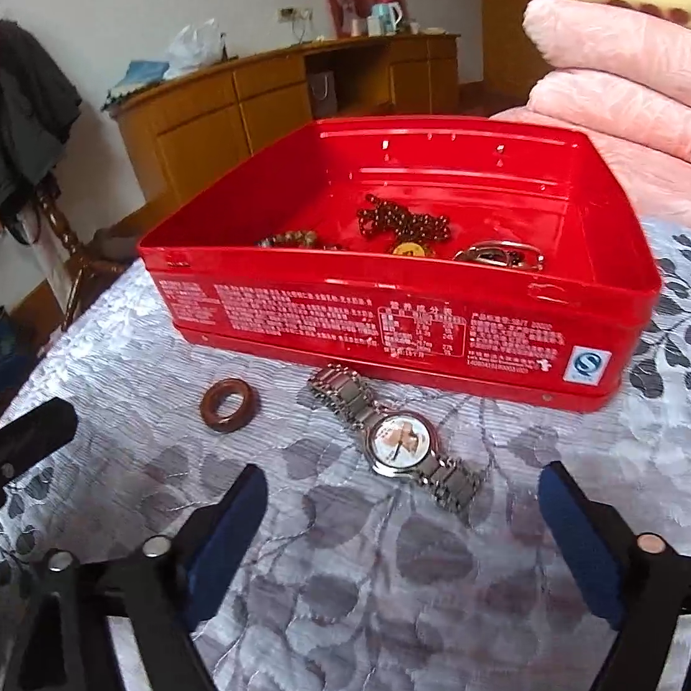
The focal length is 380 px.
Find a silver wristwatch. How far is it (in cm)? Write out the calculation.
Pixel: (397, 441)
Opposite edges: (372, 467), (409, 411)
Apparent size = √((409 - 372)² + (467 - 411)²) = 67 px
True size ≈ 2.8 cm
Depth = focal length · true size / apparent size = 380 · 2.8 / 67 = 15.9 cm
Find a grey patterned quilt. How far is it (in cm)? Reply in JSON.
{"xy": [373, 618], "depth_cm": 11.1}
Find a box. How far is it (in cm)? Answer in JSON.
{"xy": [553, 338], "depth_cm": 13.4}
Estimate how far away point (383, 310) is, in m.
0.147
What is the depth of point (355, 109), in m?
1.696
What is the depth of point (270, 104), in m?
1.328
